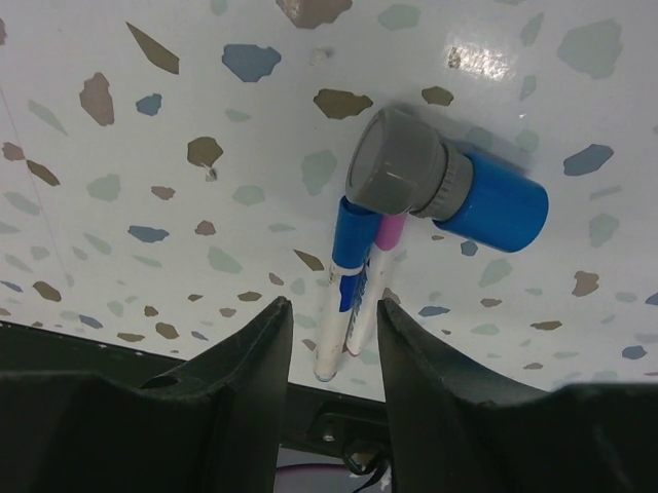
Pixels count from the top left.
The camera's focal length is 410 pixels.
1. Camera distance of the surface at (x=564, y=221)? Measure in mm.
approximately 164 mm
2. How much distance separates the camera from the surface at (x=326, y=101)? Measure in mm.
approximately 136 mm
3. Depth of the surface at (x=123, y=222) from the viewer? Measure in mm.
approximately 188 mm
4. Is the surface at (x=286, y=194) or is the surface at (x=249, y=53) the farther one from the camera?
the surface at (x=286, y=194)
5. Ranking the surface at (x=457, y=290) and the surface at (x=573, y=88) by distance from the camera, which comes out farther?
the surface at (x=457, y=290)
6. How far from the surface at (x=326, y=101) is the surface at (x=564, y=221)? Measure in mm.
approximately 108 mm
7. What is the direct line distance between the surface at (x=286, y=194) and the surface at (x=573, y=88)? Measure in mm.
approximately 108 mm
